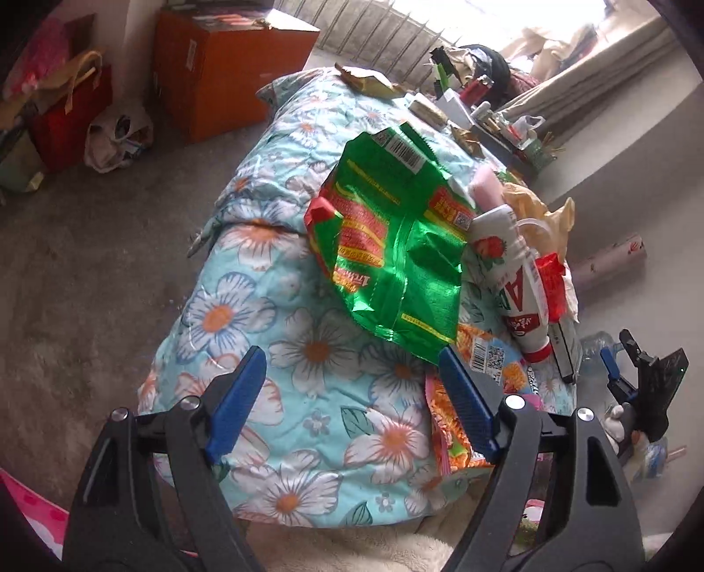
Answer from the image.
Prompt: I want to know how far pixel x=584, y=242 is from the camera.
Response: 137.4 cm.

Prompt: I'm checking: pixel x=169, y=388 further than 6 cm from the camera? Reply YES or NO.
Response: YES.

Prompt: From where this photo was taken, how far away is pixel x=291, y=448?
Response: 14.0 cm.

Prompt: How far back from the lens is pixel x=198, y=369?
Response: 13.7 cm.

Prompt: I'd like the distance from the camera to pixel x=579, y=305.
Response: 136.3 cm.

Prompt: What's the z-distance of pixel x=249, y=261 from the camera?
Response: 18.0 cm.

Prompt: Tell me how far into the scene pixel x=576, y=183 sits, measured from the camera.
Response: 100.0 cm.

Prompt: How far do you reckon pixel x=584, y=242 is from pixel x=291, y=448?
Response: 210.6 cm.

